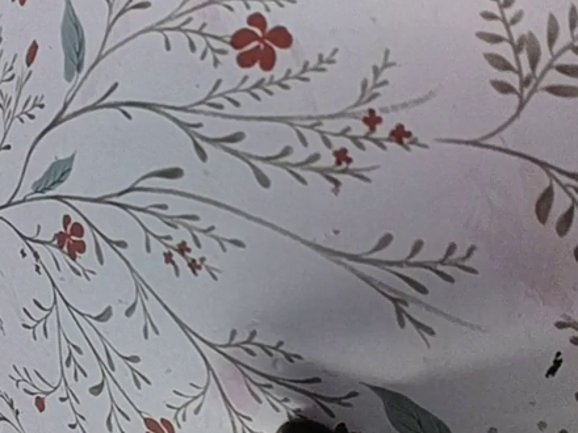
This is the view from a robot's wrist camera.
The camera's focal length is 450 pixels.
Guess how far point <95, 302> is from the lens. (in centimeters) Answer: Roughly 13.3 centimeters
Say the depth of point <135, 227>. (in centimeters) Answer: Roughly 12.0 centimeters
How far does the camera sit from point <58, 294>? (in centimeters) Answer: Roughly 14.2 centimeters
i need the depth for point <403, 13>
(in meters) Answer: Roughly 0.081 meters
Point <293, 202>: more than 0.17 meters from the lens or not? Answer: No
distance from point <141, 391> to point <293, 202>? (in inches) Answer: Roughly 3.3 inches
